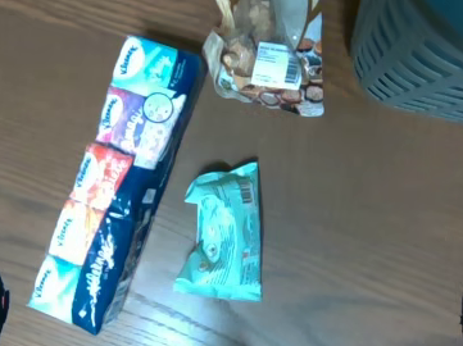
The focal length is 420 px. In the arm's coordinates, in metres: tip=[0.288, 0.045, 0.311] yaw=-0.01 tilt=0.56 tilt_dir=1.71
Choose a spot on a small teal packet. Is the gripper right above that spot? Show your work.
Small teal packet: pixel (219, 276)
Going straight down, the gripper lands at: (229, 212)
Gap right in the image: about -0.008 m
Gap up in the image: about -0.056 m
Image right, in the arm's axes = (cos(yaw), sin(yaw)) = (cos(-0.01), sin(-0.01)) = (1.000, -0.010)
Image up, in the arm's axes = (-sin(yaw), cos(yaw)) = (0.010, 1.000)
Move = gap right * image right + gap up * image up = -0.008 * (1.000, -0.010) + (-0.056) * (0.010, 1.000) = (-0.009, -0.056) m
New position = tip + move = (0.288, 0.045) + (-0.009, -0.056) = (0.279, -0.011) m
Distance to move = sqrt((-0.009)^2 + (-0.056)^2) = 0.057 m
Lined up (within 0.02 m)? 0.057 >= 0.02, so no
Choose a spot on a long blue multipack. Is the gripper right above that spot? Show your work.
Long blue multipack: pixel (109, 208)
Going straight down, the gripper lands at: (229, 212)
Gap right in the image: about -0.104 m
Gap up in the image: about 0.003 m
Image right, in the arm's axes = (cos(yaw), sin(yaw)) = (cos(-0.01), sin(-0.01)) = (1.000, -0.010)
Image up, in the arm's axes = (-sin(yaw), cos(yaw)) = (0.010, 1.000)
Move = gap right * image right + gap up * image up = -0.104 * (1.000, -0.010) + 0.003 * (0.010, 1.000) = (-0.104, 0.004) m
New position = tip + move = (0.288, 0.045) + (-0.104, 0.004) = (0.184, 0.049) m
Distance to move = sqrt((-0.104)^2 + 0.004^2) = 0.104 m
Lined up (within 0.02 m)? 0.104 >= 0.02, so no
